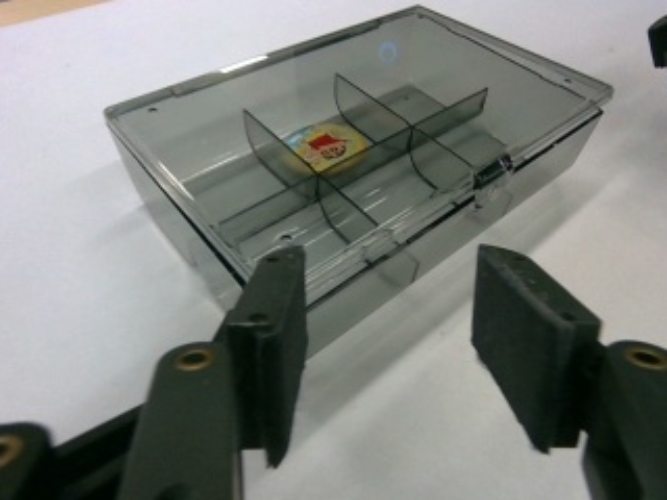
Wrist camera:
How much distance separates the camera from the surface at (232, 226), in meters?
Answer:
0.186 m
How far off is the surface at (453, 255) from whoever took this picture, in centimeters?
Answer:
20.2 cm
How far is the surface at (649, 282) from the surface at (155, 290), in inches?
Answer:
8.4 in
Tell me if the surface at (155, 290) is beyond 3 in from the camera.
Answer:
yes
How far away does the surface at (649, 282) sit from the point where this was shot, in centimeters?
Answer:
19.4 cm
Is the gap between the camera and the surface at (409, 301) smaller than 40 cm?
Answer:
yes
